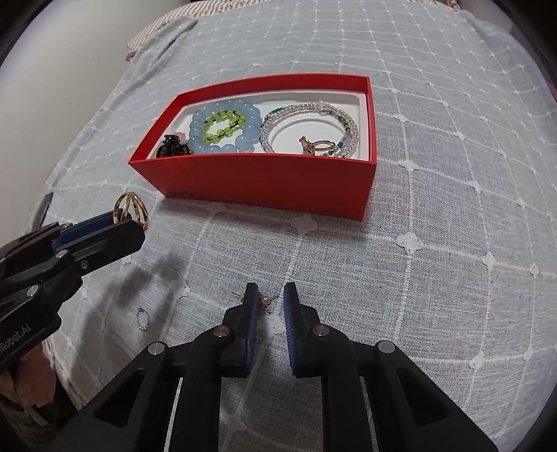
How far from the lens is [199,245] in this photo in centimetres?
15.3

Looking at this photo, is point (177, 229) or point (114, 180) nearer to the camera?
point (177, 229)

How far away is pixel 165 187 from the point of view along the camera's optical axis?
0.167 meters

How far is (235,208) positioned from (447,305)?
0.163m

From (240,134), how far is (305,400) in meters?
0.175

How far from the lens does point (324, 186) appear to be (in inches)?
4.35

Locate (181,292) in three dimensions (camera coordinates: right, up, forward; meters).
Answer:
(-0.063, -0.041, 0.139)

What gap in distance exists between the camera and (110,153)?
285 mm

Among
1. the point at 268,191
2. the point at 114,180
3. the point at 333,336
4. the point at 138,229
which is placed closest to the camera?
the point at 333,336

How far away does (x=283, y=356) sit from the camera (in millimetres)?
108

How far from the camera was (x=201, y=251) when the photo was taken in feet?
0.493

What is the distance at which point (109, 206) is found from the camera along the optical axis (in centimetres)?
20.8

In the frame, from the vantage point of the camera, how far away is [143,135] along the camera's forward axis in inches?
10.48

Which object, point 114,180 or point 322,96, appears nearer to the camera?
point 322,96

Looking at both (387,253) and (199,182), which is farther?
(199,182)

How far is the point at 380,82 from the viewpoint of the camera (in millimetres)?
201

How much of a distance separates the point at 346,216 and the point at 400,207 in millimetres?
41

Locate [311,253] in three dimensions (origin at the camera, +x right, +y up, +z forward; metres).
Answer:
(0.025, -0.011, 0.132)

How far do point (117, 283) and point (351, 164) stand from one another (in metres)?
0.204

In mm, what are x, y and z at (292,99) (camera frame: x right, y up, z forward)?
(17, 105, 141)

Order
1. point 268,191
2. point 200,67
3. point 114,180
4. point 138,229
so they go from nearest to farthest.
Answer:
1. point 138,229
2. point 268,191
3. point 114,180
4. point 200,67

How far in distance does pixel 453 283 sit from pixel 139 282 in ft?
0.756

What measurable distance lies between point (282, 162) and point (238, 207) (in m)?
0.067
